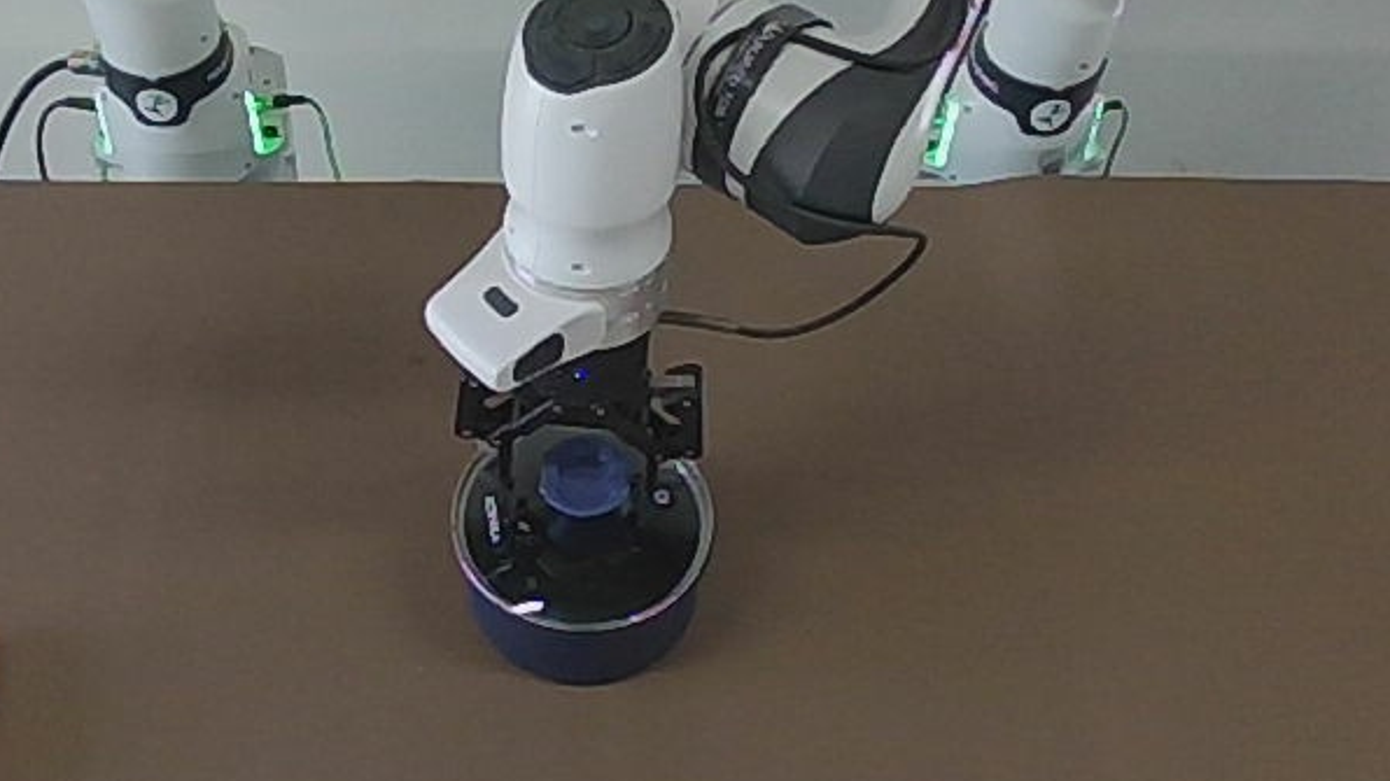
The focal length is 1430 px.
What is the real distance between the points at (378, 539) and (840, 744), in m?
0.352
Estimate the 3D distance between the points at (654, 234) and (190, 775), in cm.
47.6
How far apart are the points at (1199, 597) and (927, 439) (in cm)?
22.1
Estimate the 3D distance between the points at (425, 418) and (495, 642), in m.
0.214
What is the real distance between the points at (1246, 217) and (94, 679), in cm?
99.8
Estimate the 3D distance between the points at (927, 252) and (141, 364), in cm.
65.1
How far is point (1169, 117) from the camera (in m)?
2.025
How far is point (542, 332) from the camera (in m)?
0.725
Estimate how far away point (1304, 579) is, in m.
1.015
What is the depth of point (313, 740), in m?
0.938
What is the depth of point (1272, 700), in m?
0.958
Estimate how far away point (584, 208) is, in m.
0.675
